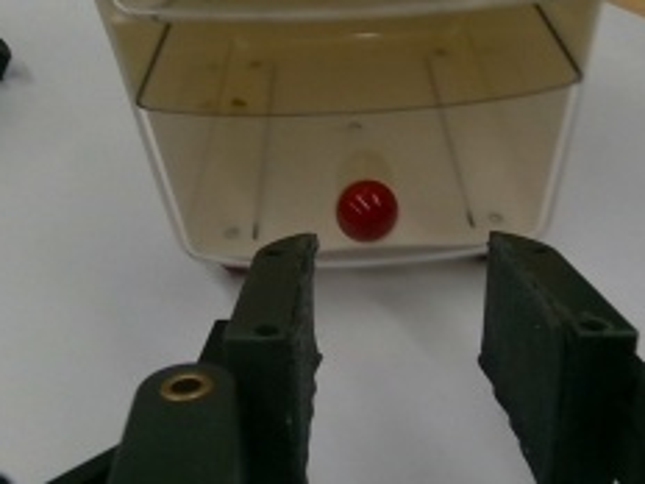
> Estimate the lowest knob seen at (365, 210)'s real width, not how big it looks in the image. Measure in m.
Something like 0.016 m.
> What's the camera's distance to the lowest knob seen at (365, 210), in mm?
Roughly 168 mm.
